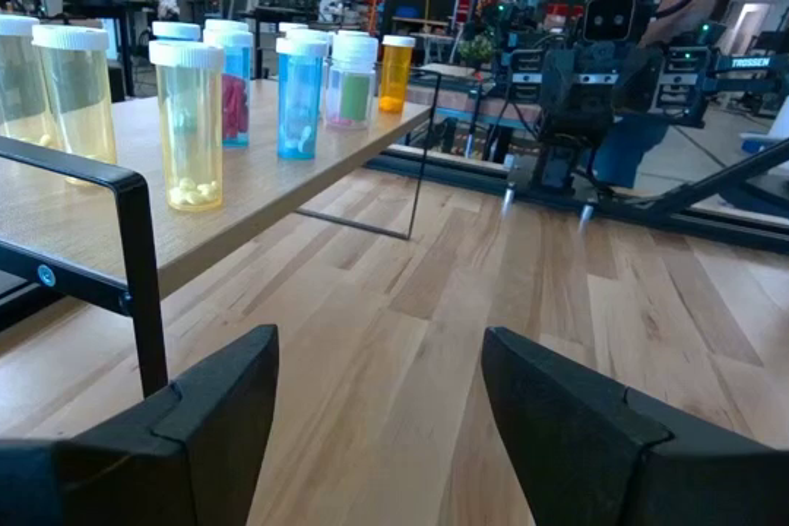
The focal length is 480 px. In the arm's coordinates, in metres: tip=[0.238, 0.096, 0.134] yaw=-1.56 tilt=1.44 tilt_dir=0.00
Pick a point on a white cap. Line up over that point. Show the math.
White cap: pixel (59, 37)
Spot straight below the gripper: below the picture
Gap right in the picture ≈ -0.124 m
Gap up in the picture ≈ 0.108 m
Picture right, in the arm's axes = (cos(yaw), sin(yaw)) = (cos(-1.56), sin(-1.56)) = (0.011, -1.000)
Picture up, in the arm's axes = (-sin(yaw), cos(yaw)) = (1.000, 0.011)
Move = gap right * picture right + gap up * picture up = -0.124 * (0.011, -1.000) + 0.108 * (1.000, 0.011) = (0.107, 0.125) m
Target = tip + move = (0.238, 0.096) + (0.107, 0.125) = (0.345, 0.221) m
Distance to move = sqrt(0.107^2 + 0.125^2) = 0.165 m
Lined up before moving (within 0.02 m)? 0.165 >= 0.02, so no
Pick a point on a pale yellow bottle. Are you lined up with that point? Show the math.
Pale yellow bottle: pixel (189, 60)
Spot straight below the gripper: below the picture
Gap right in the picture ≈ -0.069 m
Gap up in the picture ≈ 0.090 m
Picture right, in the arm's axes = (cos(yaw), sin(yaw)) = (cos(-1.56), sin(-1.56)) = (0.011, -1.000)
Picture up, in the arm's axes = (-sin(yaw), cos(yaw)) = (1.000, 0.011)
Move = gap right * picture right + gap up * picture up = -0.069 * (0.011, -1.000) + 0.090 * (1.000, 0.011) = (0.089, 0.070) m
Target = tip + move = (0.238, 0.096) + (0.089, 0.070) = (0.327, 0.166) m
Distance to move = sqrt(0.089^2 + 0.070^2) = 0.113 m
Lined up (within 0.02 m)? 0.113 >= 0.02, so no
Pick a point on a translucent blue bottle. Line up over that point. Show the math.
Translucent blue bottle: pixel (303, 53)
Spot straight below the gripper: below the picture
Gap right in the picture ≈ -0.038 m
Gap up in the picture ≈ 0.181 m
Picture right, in the arm's axes = (cos(yaw), sin(yaw)) = (cos(-1.56), sin(-1.56)) = (0.011, -1.000)
Picture up, in the arm's axes = (-sin(yaw), cos(yaw)) = (1.000, 0.011)
Move = gap right * picture right + gap up * picture up = -0.038 * (0.011, -1.000) + 0.181 * (1.000, 0.011) = (0.181, 0.040) m
Target = tip + move = (0.238, 0.096) + (0.181, 0.040) = (0.419, 0.136) m
Distance to move = sqrt(0.181^2 + 0.040^2) = 0.185 m
Lined up before moving (within 0.02 m)? 0.185 >= 0.02, so no
